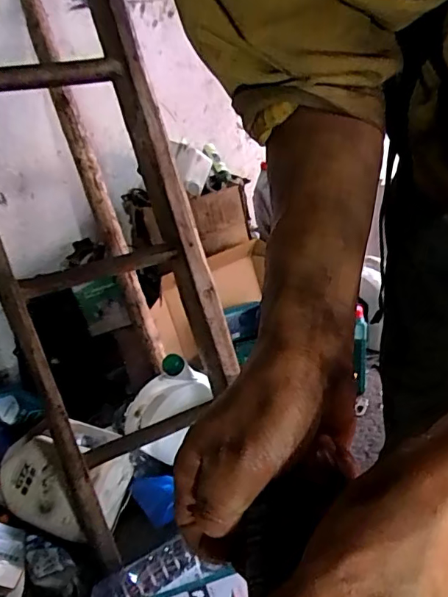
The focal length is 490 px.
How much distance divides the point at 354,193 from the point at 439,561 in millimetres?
216

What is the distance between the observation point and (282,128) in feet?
1.15

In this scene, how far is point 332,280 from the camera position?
271 mm

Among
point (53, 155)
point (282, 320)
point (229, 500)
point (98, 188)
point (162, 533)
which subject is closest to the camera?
point (229, 500)

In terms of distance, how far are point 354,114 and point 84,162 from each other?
105.6 cm

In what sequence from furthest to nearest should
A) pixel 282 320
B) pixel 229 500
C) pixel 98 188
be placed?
pixel 98 188 > pixel 282 320 > pixel 229 500

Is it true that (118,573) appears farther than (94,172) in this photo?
No

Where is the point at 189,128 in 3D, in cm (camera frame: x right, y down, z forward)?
(-11.1, -55.4, 166.1)

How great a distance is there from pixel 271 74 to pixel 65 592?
97.2cm

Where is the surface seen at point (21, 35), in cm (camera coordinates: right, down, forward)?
(-50.9, -66.1, 132.0)

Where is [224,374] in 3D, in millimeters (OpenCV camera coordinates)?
(1, 157, 1005)

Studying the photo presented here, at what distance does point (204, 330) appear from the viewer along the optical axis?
39.63 inches

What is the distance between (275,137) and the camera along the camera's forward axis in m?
0.35

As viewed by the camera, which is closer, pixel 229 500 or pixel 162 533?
pixel 229 500

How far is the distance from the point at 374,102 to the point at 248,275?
1.22 meters

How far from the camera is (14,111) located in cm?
136.5

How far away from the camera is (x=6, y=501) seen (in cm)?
109.0

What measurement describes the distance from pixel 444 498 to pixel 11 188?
4.695ft

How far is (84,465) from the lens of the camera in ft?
2.89

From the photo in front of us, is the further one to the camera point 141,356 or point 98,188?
point 141,356

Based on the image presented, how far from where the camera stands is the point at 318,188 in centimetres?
30.0

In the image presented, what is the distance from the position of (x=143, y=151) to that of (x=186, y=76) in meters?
0.79

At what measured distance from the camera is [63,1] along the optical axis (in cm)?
134.1
